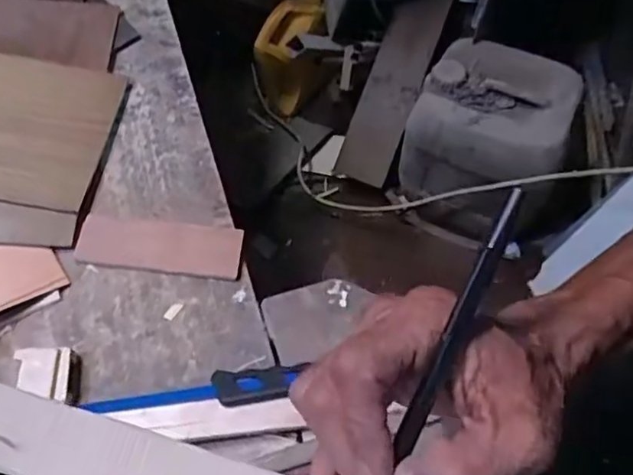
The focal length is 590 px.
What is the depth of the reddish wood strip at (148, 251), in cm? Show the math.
Endpoints: (79, 237), (241, 255)
Physical size ≈ 15.9 cm
Size in pixels = sqrt((241 - 79)^2 + (255 - 237)^2) = 163 px
Depth = focal length * physical size / size in pixels = 590 * 15.9 / 163 = 57.6 cm
